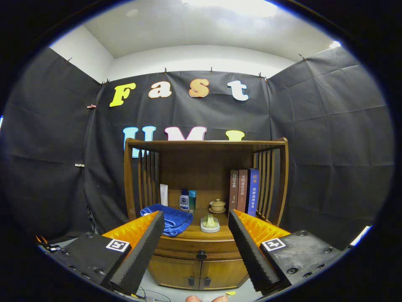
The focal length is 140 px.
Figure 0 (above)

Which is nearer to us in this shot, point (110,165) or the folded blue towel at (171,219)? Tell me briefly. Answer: Pretty sure it's the folded blue towel at (171,219).
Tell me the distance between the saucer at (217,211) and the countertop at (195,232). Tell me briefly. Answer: They're about 220 mm apart.
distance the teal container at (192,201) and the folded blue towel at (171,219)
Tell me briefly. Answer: It's about 221 mm.
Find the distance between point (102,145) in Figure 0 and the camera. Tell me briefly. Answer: 1082 mm from the camera.
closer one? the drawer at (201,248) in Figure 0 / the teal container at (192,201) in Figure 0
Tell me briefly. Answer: The drawer is the nearer one.
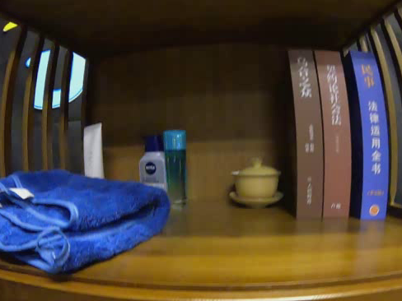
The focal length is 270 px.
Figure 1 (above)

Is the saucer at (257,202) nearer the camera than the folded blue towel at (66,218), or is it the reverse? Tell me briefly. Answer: That would be the folded blue towel.
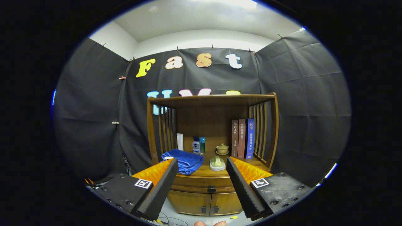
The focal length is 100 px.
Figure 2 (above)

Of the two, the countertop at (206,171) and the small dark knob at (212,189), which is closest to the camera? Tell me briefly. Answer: Going with the small dark knob.
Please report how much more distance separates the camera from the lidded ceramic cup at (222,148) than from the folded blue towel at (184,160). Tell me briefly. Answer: Just about 172 mm.
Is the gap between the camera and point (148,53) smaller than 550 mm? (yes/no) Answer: No.
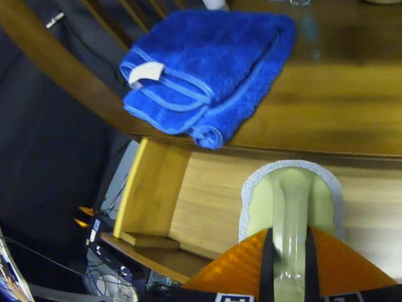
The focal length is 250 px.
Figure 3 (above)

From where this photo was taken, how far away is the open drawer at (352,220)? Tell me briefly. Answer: I'd estimate 244 mm.
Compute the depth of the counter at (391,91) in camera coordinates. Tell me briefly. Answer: It's about 170 mm away.
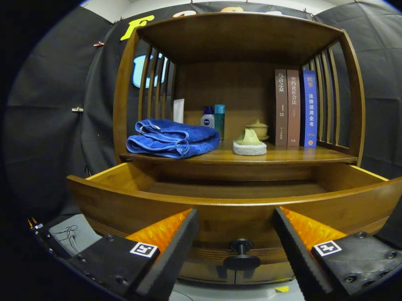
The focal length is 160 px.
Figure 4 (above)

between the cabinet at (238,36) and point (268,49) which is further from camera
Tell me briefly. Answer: Point (268,49) is the more distant one.
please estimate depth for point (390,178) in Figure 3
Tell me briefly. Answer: Somewhere near 229 mm.
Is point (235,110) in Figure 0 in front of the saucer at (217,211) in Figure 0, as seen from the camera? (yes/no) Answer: No.
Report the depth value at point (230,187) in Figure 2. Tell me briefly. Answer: Looks like 348 mm.
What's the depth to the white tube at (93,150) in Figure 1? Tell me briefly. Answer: Somewhere near 451 mm.
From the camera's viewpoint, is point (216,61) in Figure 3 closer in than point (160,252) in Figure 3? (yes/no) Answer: Yes.
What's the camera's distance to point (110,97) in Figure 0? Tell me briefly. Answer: It's 1197 mm away.
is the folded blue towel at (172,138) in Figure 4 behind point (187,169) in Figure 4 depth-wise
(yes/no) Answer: No.
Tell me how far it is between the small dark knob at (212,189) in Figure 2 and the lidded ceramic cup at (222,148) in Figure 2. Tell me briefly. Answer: The distance is about 311 mm.
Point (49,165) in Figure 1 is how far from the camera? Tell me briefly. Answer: Close to 393 mm.
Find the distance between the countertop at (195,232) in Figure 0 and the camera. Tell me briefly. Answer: The camera is 433 mm from the countertop at (195,232) in Figure 0.
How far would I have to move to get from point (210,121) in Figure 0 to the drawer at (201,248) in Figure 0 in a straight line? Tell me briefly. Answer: Around 1106 mm, point to point.
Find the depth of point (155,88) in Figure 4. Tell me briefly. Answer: Maybe 493 mm.
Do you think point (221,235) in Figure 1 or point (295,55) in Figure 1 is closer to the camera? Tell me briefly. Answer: Point (221,235) in Figure 1 is closer to the camera.
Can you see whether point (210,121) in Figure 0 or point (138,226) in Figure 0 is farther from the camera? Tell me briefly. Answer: Point (210,121) in Figure 0 is further.
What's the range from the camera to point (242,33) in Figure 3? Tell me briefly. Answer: Somewhere near 228 mm.
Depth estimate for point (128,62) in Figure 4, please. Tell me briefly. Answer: Depth: 304 mm.
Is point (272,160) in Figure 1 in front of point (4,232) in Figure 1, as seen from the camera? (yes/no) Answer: No.
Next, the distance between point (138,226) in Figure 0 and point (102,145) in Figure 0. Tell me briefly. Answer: My estimate is 1344 mm.
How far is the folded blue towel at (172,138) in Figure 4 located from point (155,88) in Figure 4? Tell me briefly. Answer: Around 277 mm.
